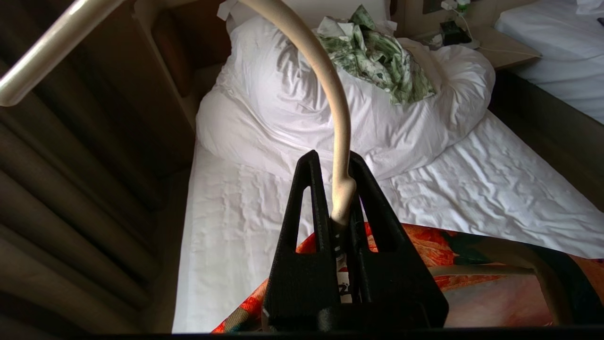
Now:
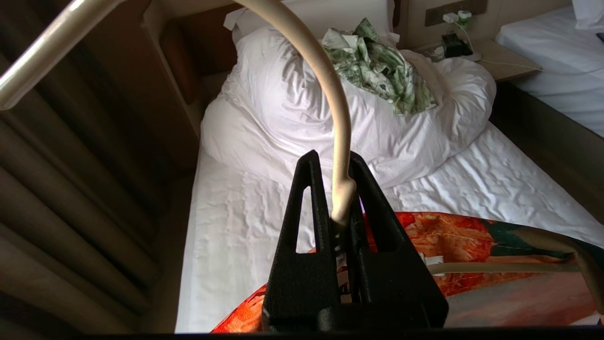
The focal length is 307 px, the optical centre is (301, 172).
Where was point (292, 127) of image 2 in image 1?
[288, 118]
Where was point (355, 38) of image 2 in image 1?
[350, 25]
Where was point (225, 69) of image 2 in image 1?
[220, 60]
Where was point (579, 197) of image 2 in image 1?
[578, 185]
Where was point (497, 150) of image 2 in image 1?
[496, 139]
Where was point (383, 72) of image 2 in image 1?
[380, 60]
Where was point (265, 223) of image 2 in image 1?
[262, 216]
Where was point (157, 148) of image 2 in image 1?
[154, 142]
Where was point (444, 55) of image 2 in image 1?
[443, 42]
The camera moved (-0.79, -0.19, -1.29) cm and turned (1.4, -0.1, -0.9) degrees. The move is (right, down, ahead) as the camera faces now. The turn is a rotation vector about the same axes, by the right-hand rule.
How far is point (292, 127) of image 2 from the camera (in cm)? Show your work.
Match in image 1: (288, 118)
Lens distortion: small
Corrected for the turn = (288, 118) rotated by (-1.4, 0.1, 0.9) degrees = (289, 126)
Disparity in x = 289 - 292 = -3 px, too small to triangulate
Depth ≈ 99.1 cm
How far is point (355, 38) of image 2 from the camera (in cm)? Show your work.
Match in image 1: (350, 25)
Lens distortion: small
Corrected for the turn = (350, 25) rotated by (-1.4, 0.1, 0.9) degrees = (352, 35)
Disparity in x = 352 - 355 = -3 px, too small to triangulate
Depth ≈ 93.0 cm
